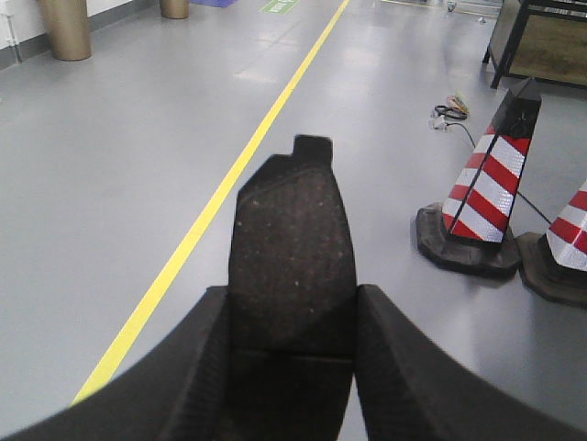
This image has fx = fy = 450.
**Question:** Hey, which is nearer the camera, the spot at pixel column 458, row 319 or the spot at pixel column 389, row 128?
**Answer:** Comparing the spot at pixel column 458, row 319 with the spot at pixel column 389, row 128, the nearer to the camera is the spot at pixel column 458, row 319.

**Question:** What's the depth of the spot at pixel column 144, row 60 in this frame?
**Answer:** The distance from the camera to the spot at pixel column 144, row 60 comes out to 10.3 feet.

**Question:** Guess how far the spot at pixel column 180, row 82 is from the lens.
**Answer:** The photo places the spot at pixel column 180, row 82 at a depth of 9.4 feet.

**Question:** Checking: how far is the spot at pixel column 100, row 368 from my camera right now?
**Answer:** The spot at pixel column 100, row 368 has a depth from the camera of 4.0 feet.

**Question:** Depth of the spot at pixel column 291, row 39 from the viewer?
**Answer:** The spot at pixel column 291, row 39 appears at a camera distance of 12.5 feet.

**Question:** Depth to the spot at pixel column 287, row 163, please.
**Answer:** The range from the camera to the spot at pixel column 287, row 163 is 0.4 feet.

